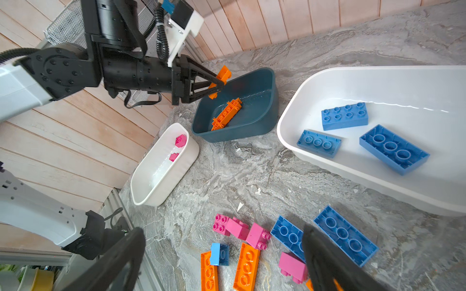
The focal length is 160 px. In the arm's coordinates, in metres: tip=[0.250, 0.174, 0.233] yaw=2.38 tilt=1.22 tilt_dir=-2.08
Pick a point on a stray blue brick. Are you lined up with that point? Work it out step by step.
Stray blue brick: pixel (403, 157)
Spot straight below the gripper: (301, 260)
Error right in the picture ≈ 0.161 m
Error up in the picture ≈ 0.101 m
Picture right, in the arm's axes = (cos(yaw), sin(yaw)) = (cos(2.38), sin(2.38)) = (-0.724, 0.690)
Picture up, in the arm's axes = (-sin(yaw), cos(yaw)) = (-0.690, -0.724)
Move = error right · picture right + error up · picture up = 0.161 · (-0.724, 0.690) + 0.101 · (-0.690, -0.724) = (-0.186, 0.038) m
Target = tip + move = (0.250, 0.174) + (-0.186, 0.038) = (0.064, 0.212) m
Length of the move = √((-0.186)² + 0.038²) = 0.190 m
Lined up (within 0.02 m)? 0.190 ≥ 0.02, so no
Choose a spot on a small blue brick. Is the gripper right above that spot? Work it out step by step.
Small blue brick: pixel (350, 115)
Spot straight below the gripper: (301, 260)
Error right in the picture ≈ 0.136 m
Error up in the picture ≈ 0.183 m
Picture right, in the arm's axes = (cos(yaw), sin(yaw)) = (cos(2.38), sin(2.38)) = (-0.724, 0.690)
Picture up, in the arm's axes = (-sin(yaw), cos(yaw)) = (-0.690, -0.724)
Move = error right · picture right + error up · picture up = 0.136 · (-0.724, 0.690) + 0.183 · (-0.690, -0.724) = (-0.225, -0.039) m
Target = tip + move = (0.250, 0.174) + (-0.225, -0.039) = (0.025, 0.135) m
Length of the move = √((-0.225)² + (-0.039)²) = 0.228 m
Lined up (within 0.02 m)? 0.228 ≥ 0.02, so no
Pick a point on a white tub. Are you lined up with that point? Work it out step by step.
White tub: pixel (415, 98)
Spot straight below the gripper: (301, 260)
Error right in the picture ≈ 0.212 m
Error up in the picture ≈ 0.173 m
Picture right, in the arm's axes = (cos(yaw), sin(yaw)) = (cos(2.38), sin(2.38)) = (-0.724, 0.690)
Picture up, in the arm's axes = (-sin(yaw), cos(yaw)) = (-0.690, -0.724)
Move = error right · picture right + error up · picture up = 0.212 · (-0.724, 0.690) + 0.173 · (-0.690, -0.724) = (-0.273, 0.021) m
Target = tip + move = (0.250, 0.174) + (-0.273, 0.021) = (-0.023, 0.195) m
Length of the move = √((-0.273)² + 0.021²) = 0.274 m
Lined up (within 0.02 m)? 0.274 ≥ 0.02, so no
